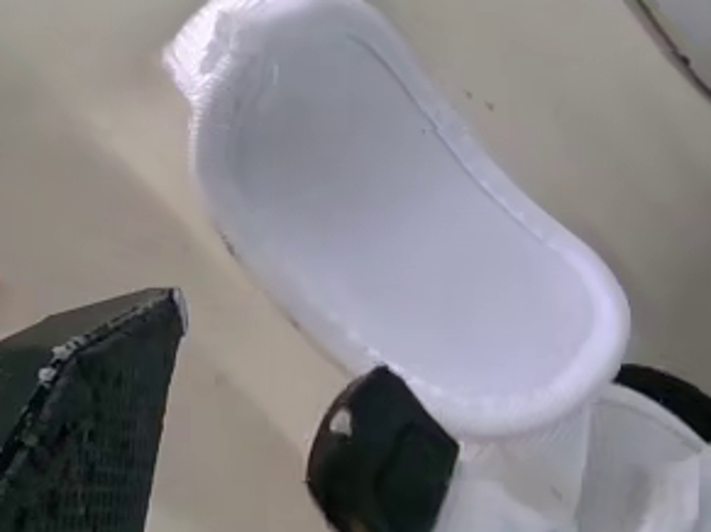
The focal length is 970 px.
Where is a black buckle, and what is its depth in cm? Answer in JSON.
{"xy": [377, 469], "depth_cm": 10.0}
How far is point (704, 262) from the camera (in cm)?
27.5
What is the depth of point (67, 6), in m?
0.163
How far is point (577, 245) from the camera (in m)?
0.155
